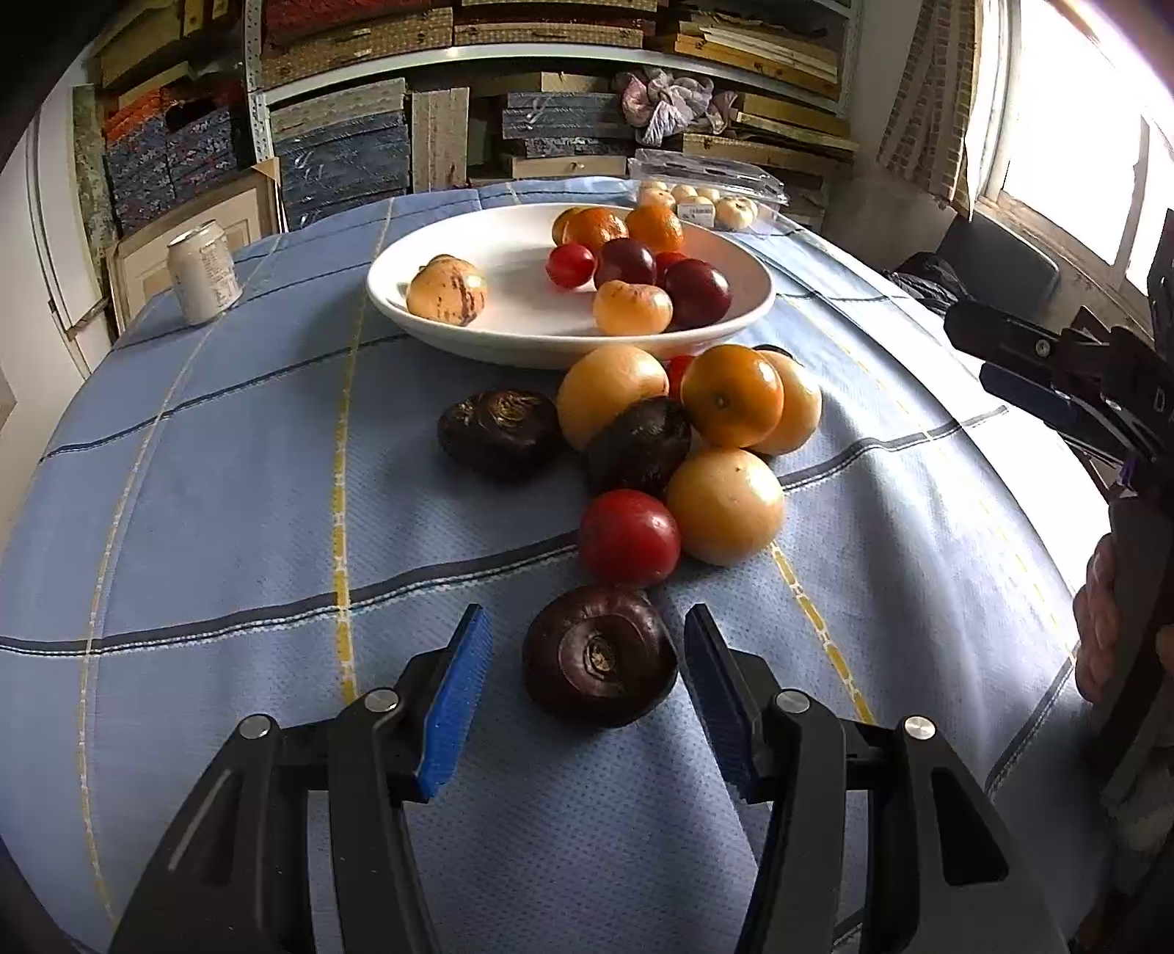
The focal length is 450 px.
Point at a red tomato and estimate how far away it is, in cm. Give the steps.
Pixel: (629, 538)
Opposite edges: (578, 533), (680, 542)
Apparent size = √((680 − 578)² + (542 − 533)²) = 102 px
Real size ≈ 3.1 cm
Depth = focal length × real size / apparent size = 450 × 3.1 / 102 = 13.7 cm
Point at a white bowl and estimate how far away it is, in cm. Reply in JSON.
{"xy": [471, 335], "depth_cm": 17.6}
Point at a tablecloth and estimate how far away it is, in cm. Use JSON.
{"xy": [219, 514], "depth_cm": 15.5}
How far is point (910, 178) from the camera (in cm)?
89.2
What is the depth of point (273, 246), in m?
0.393
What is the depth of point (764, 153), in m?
1.030
